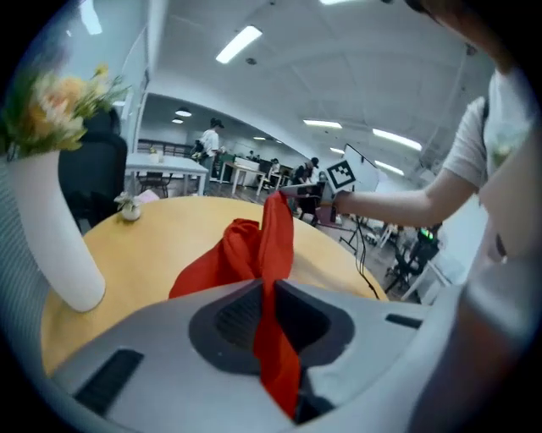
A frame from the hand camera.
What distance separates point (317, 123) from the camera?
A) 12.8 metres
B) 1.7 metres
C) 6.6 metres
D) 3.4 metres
D)
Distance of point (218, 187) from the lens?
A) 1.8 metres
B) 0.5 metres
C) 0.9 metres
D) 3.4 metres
D)
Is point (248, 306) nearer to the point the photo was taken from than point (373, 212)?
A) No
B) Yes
B)
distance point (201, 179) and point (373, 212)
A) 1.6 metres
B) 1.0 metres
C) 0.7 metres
A)
